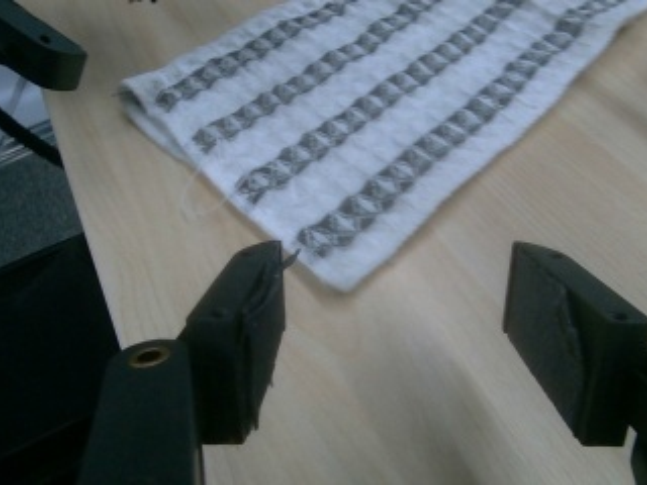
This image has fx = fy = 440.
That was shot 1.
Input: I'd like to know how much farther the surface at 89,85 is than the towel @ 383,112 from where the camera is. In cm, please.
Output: 3.3 centimeters.
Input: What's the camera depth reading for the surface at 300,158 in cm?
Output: 17.8 centimeters.
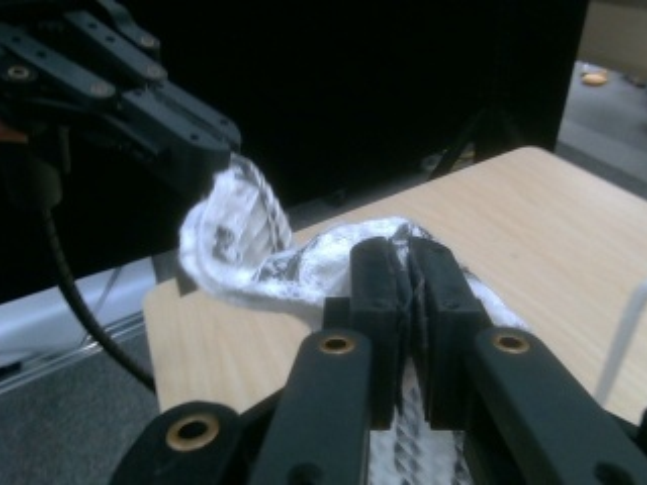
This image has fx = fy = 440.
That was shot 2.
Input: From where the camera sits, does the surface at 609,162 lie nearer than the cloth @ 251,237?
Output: Nope.
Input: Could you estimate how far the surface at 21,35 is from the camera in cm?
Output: 15.5 centimeters.
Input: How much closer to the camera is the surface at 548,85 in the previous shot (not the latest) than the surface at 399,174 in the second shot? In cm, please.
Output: 124.8 centimeters.
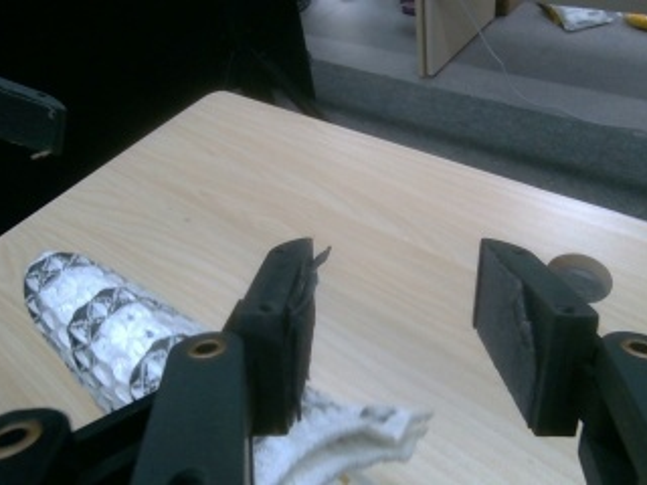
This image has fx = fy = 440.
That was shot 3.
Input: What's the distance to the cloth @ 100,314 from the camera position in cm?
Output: 14.9 centimeters.
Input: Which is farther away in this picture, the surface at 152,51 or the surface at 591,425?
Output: The surface at 152,51.
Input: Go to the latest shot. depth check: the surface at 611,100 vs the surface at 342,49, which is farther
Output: The surface at 342,49.
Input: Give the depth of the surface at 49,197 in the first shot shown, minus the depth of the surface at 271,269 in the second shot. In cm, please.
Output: 91.3 centimeters.
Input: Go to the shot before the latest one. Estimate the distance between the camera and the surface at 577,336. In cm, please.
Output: 38.6 centimeters.
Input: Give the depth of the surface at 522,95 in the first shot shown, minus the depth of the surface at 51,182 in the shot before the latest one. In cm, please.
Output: -4.4 centimeters.
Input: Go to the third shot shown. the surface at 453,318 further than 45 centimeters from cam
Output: Nope.
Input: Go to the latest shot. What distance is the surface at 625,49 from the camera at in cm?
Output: 157.0 centimeters.
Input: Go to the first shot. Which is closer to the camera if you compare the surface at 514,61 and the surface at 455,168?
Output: The surface at 455,168.
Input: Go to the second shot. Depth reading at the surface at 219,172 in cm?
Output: 14.7 centimeters.
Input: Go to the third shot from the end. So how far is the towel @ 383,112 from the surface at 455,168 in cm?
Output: 4.3 centimeters.
